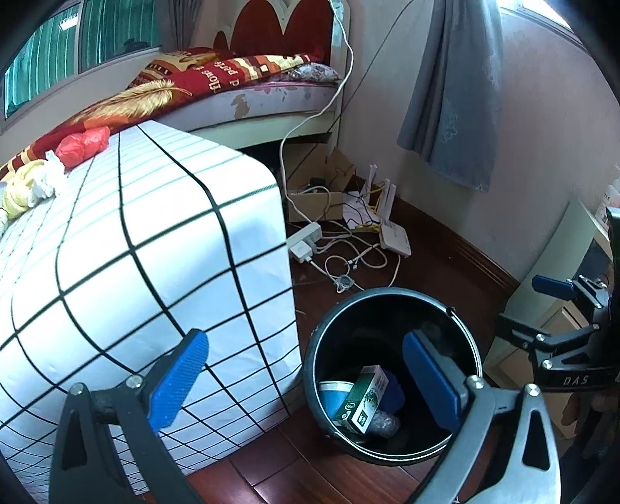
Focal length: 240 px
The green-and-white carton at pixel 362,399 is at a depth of 0.35 metres.
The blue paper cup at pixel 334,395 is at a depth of 0.38 metres.
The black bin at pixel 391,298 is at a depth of 0.33 metres.
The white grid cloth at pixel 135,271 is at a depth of 0.09 metres.
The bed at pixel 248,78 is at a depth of 0.53 metres.
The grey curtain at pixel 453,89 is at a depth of 0.38 metres.
